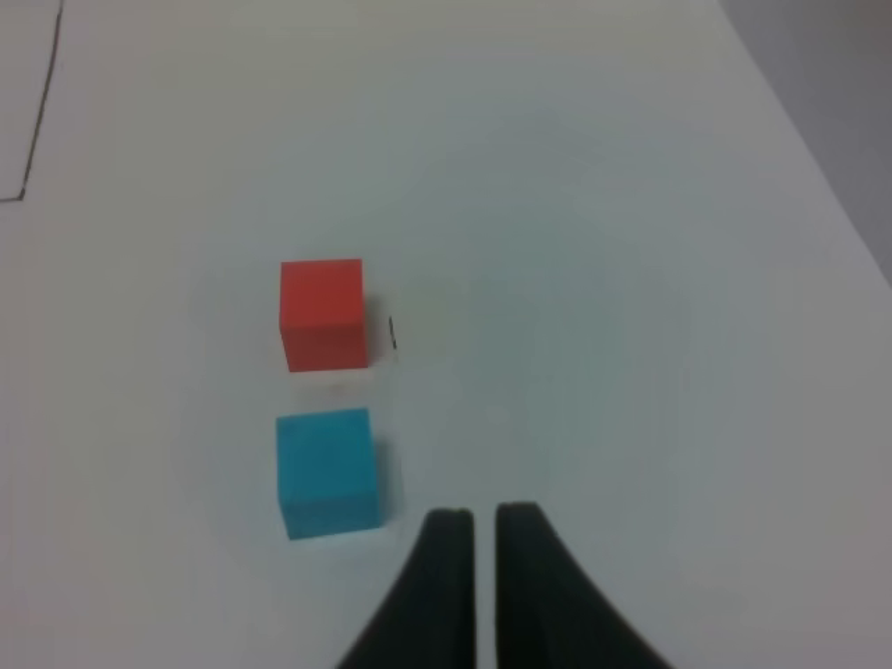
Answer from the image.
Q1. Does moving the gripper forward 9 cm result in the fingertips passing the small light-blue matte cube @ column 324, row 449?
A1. No

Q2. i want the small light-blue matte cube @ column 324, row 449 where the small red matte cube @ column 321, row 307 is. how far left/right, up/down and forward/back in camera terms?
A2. 0.7 cm left, 6.1 cm up, 4.1 cm forward

